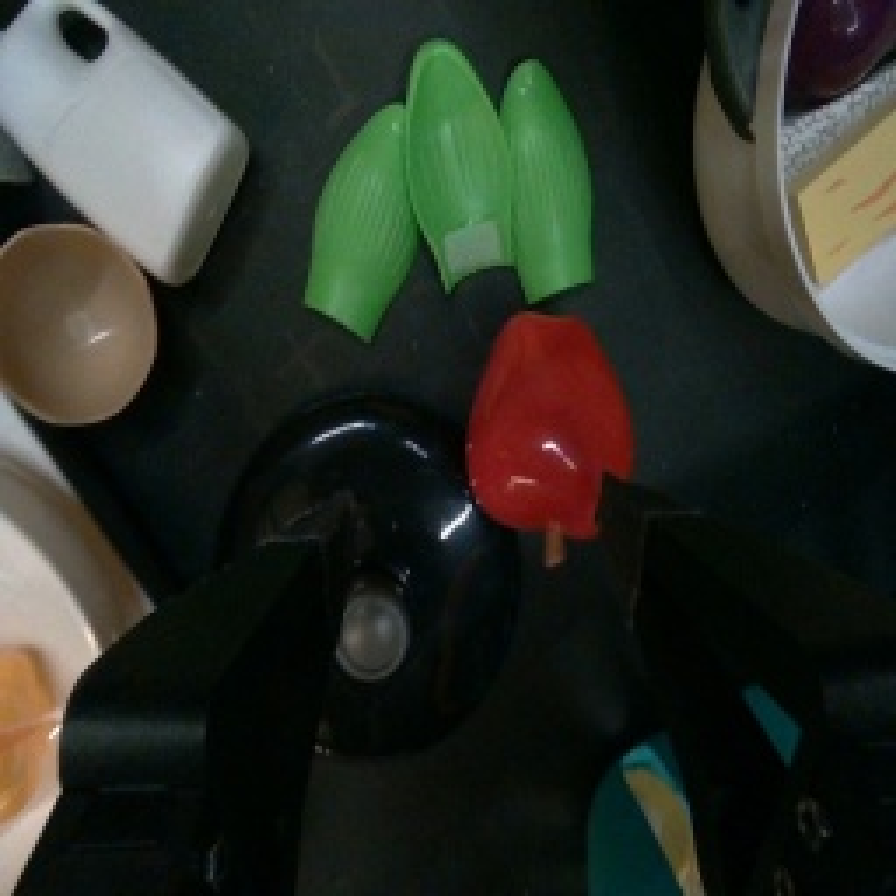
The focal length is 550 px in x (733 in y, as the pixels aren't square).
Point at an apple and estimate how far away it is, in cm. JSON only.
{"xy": [551, 414], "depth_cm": 15.4}
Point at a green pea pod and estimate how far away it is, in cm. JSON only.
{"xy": [456, 194], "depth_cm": 17.0}
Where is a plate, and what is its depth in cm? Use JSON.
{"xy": [873, 306], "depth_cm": 17.1}
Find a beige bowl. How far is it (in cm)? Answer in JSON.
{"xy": [71, 316], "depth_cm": 16.6}
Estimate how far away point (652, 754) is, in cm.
22.6
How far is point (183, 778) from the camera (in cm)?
7.0
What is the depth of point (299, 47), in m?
0.166
